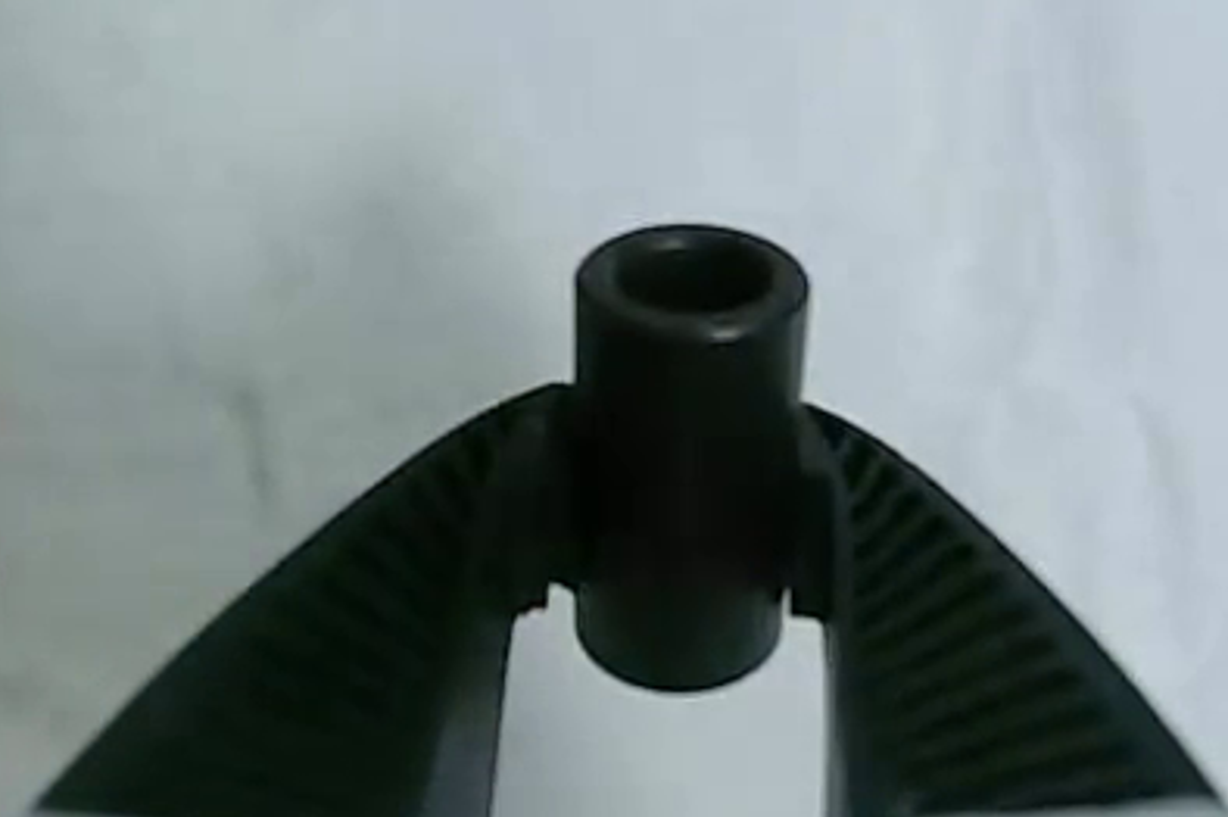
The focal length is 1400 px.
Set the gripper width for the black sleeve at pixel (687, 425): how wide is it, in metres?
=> 0.023 m
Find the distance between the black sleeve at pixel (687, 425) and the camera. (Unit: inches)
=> 4.7 in
